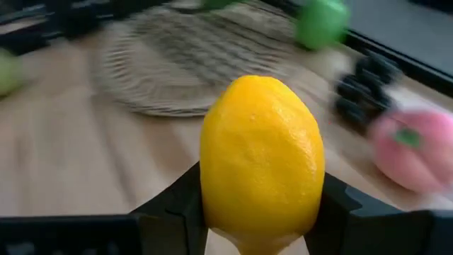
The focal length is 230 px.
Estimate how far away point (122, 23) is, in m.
0.486
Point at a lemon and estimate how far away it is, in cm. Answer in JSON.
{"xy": [262, 164], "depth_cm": 7.1}
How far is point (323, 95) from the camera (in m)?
0.320
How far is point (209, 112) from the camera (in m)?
0.084
